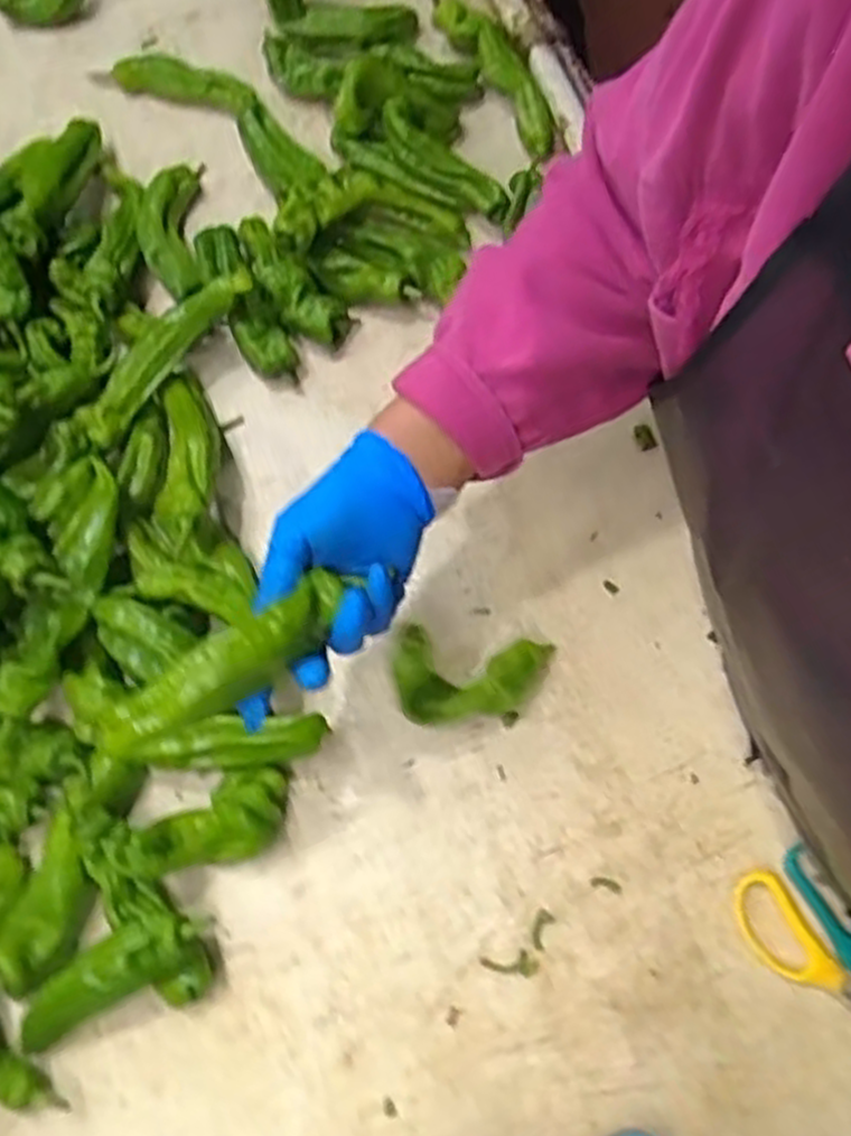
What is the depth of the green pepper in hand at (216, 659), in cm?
46.4
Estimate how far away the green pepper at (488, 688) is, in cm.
59.8
